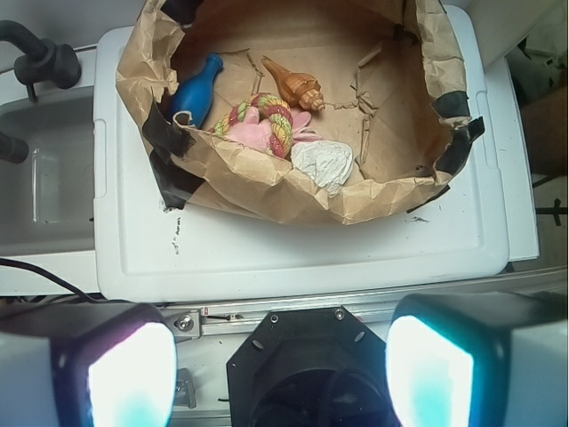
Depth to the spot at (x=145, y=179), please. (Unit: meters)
0.310 m.
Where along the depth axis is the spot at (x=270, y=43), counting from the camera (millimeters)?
292 mm.
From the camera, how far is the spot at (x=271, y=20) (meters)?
0.284 m.
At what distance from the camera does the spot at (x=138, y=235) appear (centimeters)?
30.7 cm.
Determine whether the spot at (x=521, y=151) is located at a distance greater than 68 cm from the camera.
No.
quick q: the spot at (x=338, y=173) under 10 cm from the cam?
No.
